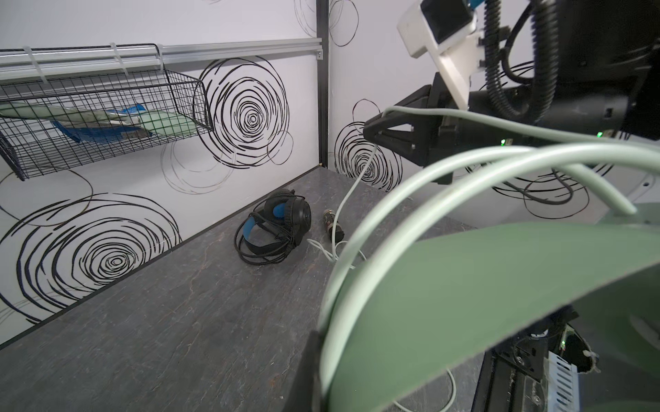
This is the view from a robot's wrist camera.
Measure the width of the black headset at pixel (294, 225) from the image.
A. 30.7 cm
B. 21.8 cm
B
